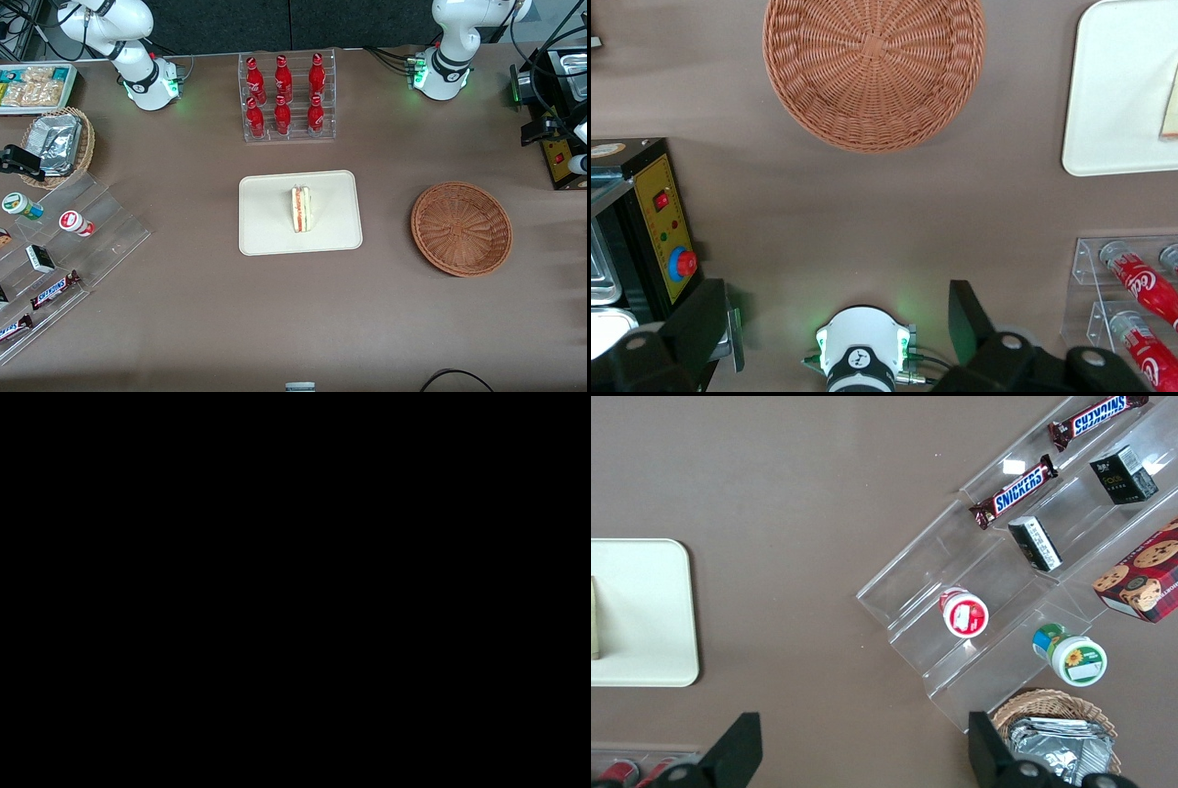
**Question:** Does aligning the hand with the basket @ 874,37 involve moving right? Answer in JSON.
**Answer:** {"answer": true}

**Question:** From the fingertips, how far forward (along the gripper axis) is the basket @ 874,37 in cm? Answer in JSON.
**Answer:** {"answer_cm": 40.4}

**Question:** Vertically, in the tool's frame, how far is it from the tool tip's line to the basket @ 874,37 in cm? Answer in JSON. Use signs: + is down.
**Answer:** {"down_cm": -16.5}

